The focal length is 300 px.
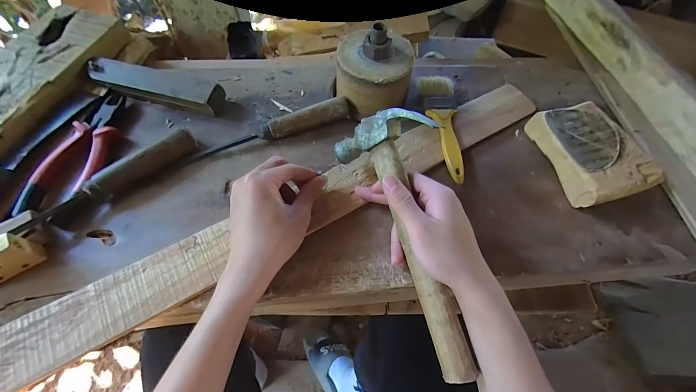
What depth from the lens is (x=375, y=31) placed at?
1.182ft

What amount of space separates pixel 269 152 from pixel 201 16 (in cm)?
45.3

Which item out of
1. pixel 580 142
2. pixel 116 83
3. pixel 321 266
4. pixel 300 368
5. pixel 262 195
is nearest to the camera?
pixel 262 195

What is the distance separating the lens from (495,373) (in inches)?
10.94

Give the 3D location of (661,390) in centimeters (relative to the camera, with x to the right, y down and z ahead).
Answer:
(91.5, 56.7, 87.0)

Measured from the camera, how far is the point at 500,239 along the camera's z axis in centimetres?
34.5

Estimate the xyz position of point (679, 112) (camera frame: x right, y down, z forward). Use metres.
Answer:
(0.432, -0.108, 0.388)

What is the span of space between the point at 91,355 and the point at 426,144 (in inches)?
50.34

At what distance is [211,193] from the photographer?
14.13 inches

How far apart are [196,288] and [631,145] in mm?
527

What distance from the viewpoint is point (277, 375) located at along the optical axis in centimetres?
89.4

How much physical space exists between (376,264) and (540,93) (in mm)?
386

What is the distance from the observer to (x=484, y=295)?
0.267 metres

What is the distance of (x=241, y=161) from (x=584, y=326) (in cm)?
120.0

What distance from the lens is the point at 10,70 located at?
1.293ft

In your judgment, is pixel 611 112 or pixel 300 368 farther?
pixel 300 368

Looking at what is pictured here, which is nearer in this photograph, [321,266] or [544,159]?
[321,266]

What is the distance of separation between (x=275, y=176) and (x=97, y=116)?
0.943 feet

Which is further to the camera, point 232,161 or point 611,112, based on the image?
point 611,112

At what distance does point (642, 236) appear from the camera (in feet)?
1.144

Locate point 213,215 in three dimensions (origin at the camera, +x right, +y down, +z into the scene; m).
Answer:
(-0.159, 0.023, 0.352)

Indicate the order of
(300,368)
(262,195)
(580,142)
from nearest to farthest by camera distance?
(262,195), (580,142), (300,368)

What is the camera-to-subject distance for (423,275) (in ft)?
0.985
